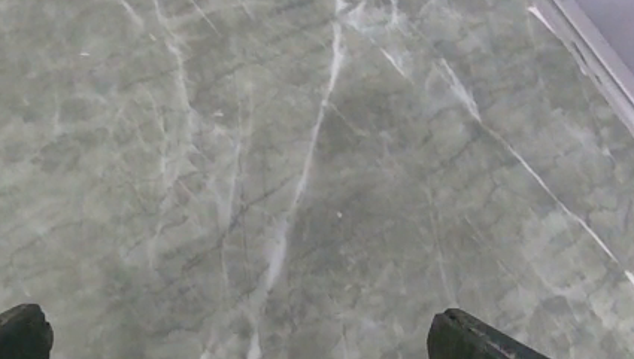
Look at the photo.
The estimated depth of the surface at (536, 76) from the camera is 29 cm.
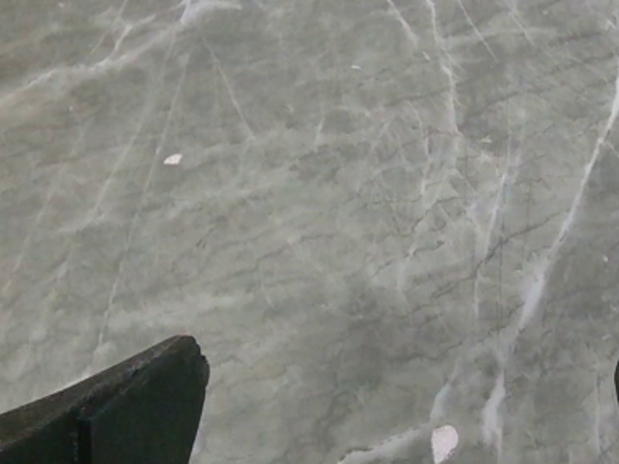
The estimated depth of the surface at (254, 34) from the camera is 29 cm.
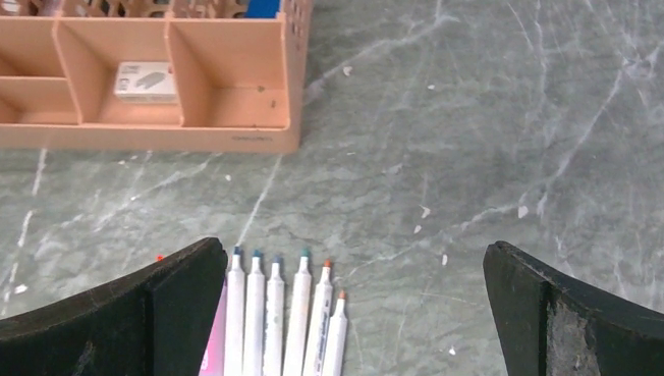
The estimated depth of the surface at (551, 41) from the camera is 39 cm.
